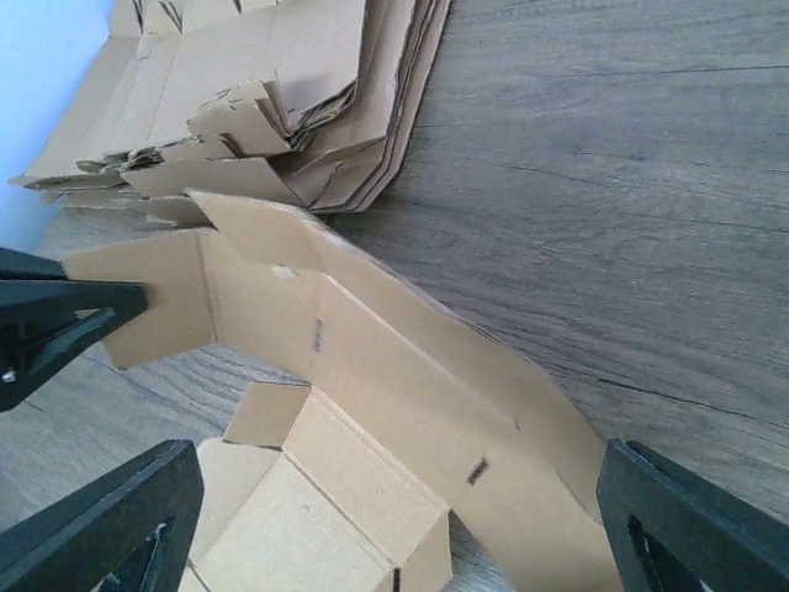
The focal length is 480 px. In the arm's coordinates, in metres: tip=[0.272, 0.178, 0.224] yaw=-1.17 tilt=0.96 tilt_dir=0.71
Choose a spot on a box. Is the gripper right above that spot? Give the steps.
Box: pixel (407, 370)
Going straight down, the gripper lands at: (523, 504)
Error right in the picture ~ -0.040 m
Error up in the picture ~ 0.055 m
Picture right, in the arm's axes = (cos(yaw), sin(yaw)) = (cos(-1.17), sin(-1.17)) = (0.390, -0.921)
Picture up, in the arm's axes = (-sin(yaw), cos(yaw)) = (0.921, 0.390)
Move = error right * picture right + error up * picture up = -0.040 * (0.390, -0.921) + 0.055 * (0.921, 0.390) = (0.035, 0.058) m
Goal = tip + move = (0.272, 0.178) + (0.035, 0.058) = (0.307, 0.236) m
Distance to move = sqrt(0.035**2 + 0.058**2) = 0.068 m
Lined up (within 0.02 m)? 0.068 >= 0.02, so no
